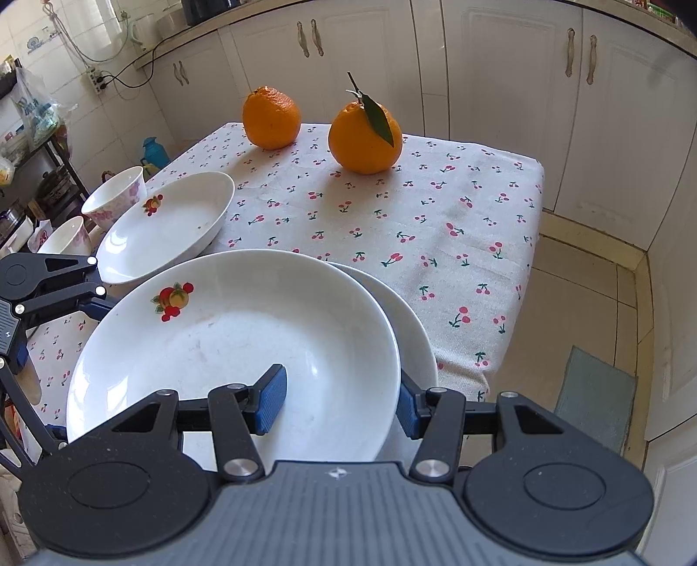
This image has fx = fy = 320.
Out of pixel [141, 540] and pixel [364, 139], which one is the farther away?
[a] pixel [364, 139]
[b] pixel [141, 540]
a
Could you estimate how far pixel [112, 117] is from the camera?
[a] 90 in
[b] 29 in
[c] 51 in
c
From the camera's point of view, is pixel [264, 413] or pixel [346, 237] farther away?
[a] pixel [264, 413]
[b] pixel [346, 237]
b
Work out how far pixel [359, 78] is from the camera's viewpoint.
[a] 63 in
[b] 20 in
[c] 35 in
c
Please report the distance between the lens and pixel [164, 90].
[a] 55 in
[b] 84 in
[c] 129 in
a
